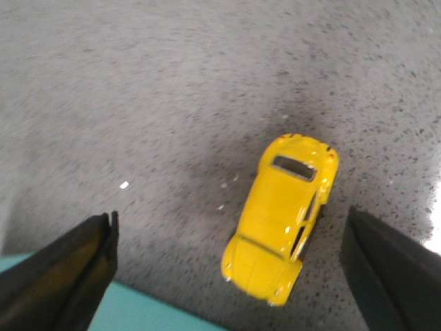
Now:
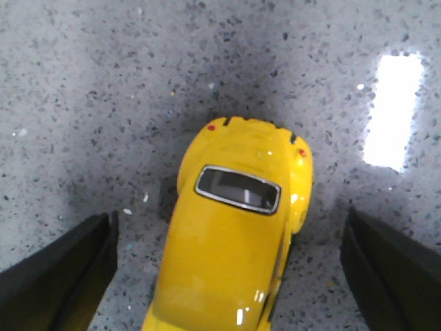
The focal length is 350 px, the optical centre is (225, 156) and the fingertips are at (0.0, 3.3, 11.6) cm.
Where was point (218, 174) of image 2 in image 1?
[283, 160]
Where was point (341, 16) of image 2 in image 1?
[364, 85]
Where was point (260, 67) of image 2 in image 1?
[315, 108]
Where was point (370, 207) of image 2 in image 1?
[372, 197]
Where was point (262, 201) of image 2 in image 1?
[305, 175]
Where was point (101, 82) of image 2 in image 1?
[222, 108]
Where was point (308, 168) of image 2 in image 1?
[334, 164]
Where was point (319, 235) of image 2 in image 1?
[339, 212]
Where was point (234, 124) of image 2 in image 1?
[295, 137]
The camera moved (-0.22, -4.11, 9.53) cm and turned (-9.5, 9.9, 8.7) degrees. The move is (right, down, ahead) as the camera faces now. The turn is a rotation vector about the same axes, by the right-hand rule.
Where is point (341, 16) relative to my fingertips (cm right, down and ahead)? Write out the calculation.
Match in image 1: (364, 85)
Lens distortion: small
Corrected for the turn = (364, 85) rotated by (9.5, -9.9, -8.7) degrees = (287, 11)
Disparity in x = 287 - 341 = -54 px
Pixels from centre = 287 - 225 = 62 px
Depth = (focal length × move right - pixels from centre × move ahead) / disparity = (350 × (-0.22) - 62 × 9.53) / (-54) = (-77 - 590.86) / (-54) = -667.86 / (-54) = 12.4 cm
Right of the camera = (x - centre x) × depth / focal length = (341 - 225) × 12.4 / 350 = 4.1 cm
Down from the camera = (y - centre y) × depth / focal length = (16 - 156) × 12.4 / 350 = -5.0 cm
From the fingertips = (right, down, depth) - fingertips = (4.1, -5.0, 12.4) - (0.0, 3.3, 11.6) = (4.1, -8.3, 0.8) cm
Between the fingers? no
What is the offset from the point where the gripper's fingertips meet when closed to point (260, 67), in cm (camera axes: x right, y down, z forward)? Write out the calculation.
Match in image 1: (315, 108)
Lens distortion: small
Corrected for the turn = (315, 108) rotated by (9.5, -9.9, -8.7) degrees = (242, 40)
Disparity in y = 40 - 67 = -27 px
Pixels from centre = 40 - 156 = -116 px
Depth = (focal length × move down - pixels from centre × move ahead) / disparity = (350 × (-4.11) - (-116) × 9.53) / (-27) = (-1438.5 - (-1105.48)) / (-27) = -333.02 / (-27) = 12.3 cm
Right of the camera = (x - centre x) × depth / focal length = (260 - 225) × 12.3 / 350 = 1.2 cm
Down from the camera = (y - centre y) × depth / focal length = (67 - 156) × 12.3 / 350 = -3.1 cm
From the fingertips = (right, down, depth) - fingertips = (1.2, -3.1, 12.3) - (0.0, 3.3, 11.6) = (1.2, -6.4, 0.7) cm
Between the fingers? no
